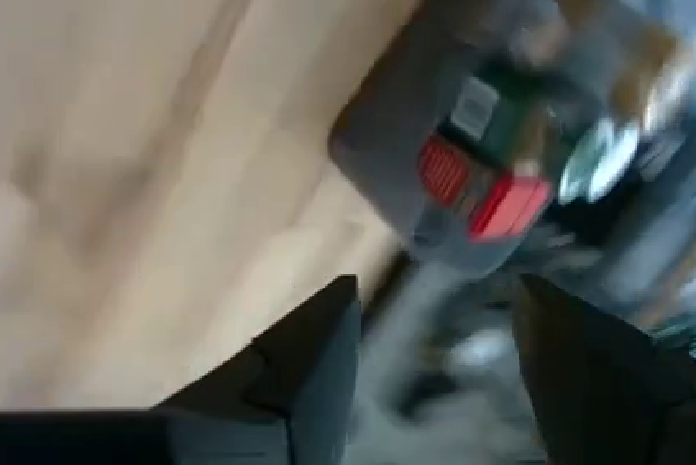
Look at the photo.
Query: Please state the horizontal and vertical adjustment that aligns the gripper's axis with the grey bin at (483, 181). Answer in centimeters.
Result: Move 3.7 cm to the right and 3.5 cm down.
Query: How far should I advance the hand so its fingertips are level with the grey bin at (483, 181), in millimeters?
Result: Approximately 195 mm.
